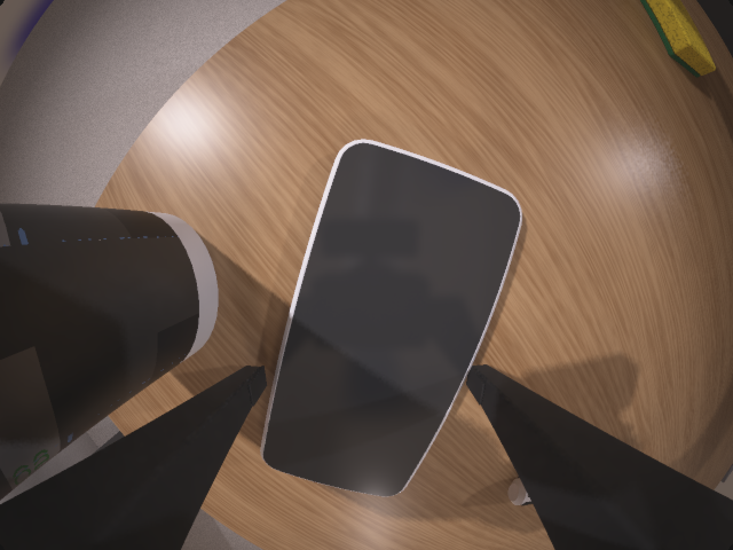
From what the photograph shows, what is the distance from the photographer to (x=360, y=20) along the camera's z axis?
9.0cm

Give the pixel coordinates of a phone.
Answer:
(386,316)

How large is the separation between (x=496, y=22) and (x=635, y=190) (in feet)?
0.368

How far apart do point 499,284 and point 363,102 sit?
0.087 m

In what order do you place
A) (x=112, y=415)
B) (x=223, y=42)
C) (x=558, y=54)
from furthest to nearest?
1. (x=223, y=42)
2. (x=112, y=415)
3. (x=558, y=54)

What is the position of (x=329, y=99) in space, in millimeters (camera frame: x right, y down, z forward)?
(-15, -69, 96)

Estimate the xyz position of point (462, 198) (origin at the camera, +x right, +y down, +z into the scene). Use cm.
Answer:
(3.3, -2.7, 9.2)

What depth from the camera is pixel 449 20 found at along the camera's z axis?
0.292ft

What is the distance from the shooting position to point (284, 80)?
3.73 inches

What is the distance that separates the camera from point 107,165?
74.6 cm

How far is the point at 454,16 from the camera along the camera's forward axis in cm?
8.9

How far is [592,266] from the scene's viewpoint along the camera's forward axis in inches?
4.04

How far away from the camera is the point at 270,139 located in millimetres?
98

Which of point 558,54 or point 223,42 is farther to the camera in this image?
point 223,42

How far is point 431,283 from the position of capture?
9.6 centimetres

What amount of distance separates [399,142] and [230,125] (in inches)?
2.76

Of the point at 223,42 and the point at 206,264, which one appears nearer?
the point at 206,264

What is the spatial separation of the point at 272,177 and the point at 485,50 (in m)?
0.110
